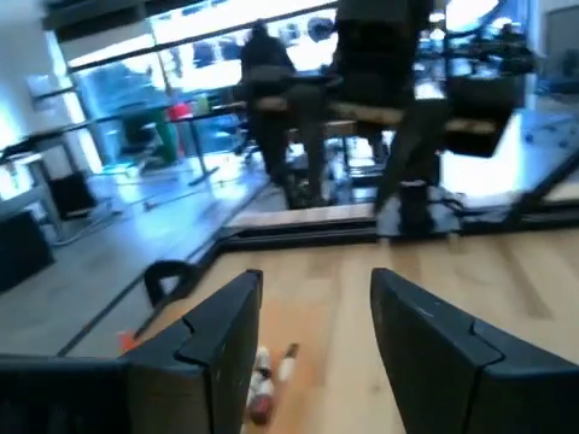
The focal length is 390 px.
Seen from the camera, which is farther off, pixel [91, 267] or pixel [3, 56]?
Answer:
pixel [3, 56]
Report the depth value at pixel [179, 181]. Answer in centimetres.
Answer:
476
Nearer to camera: pixel [379, 227], or pixel [455, 386]?
Answer:
pixel [455, 386]
